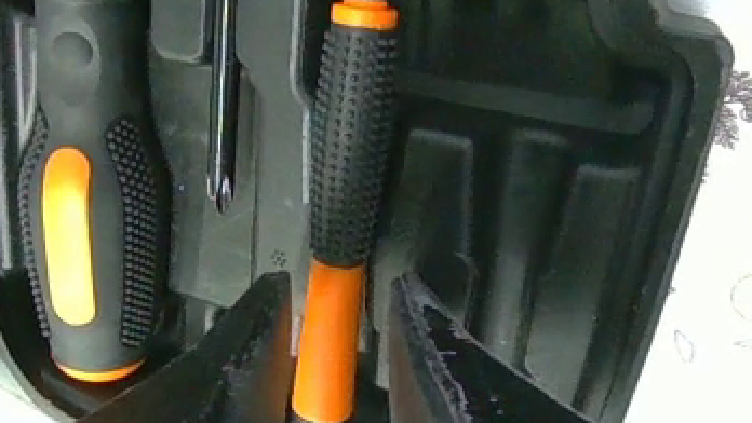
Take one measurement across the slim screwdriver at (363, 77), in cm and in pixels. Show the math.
Real span ≈ 1.2 cm
Opposite edges: (321, 74), (392, 80)
Span in the image = √((392 - 321)² + (80 - 74)²) = 71 px
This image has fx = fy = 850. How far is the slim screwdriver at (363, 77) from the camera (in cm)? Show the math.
Distance = focal length × real span / span in the image = 850 × 1.2 / 71 = 14.4 cm
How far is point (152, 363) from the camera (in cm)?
19.7
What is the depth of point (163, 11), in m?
0.16
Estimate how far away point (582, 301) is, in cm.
13.6
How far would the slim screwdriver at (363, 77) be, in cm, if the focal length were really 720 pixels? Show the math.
Distance = focal length × real span / span in the image = 720 × 1.2 / 71 = 12.2 cm
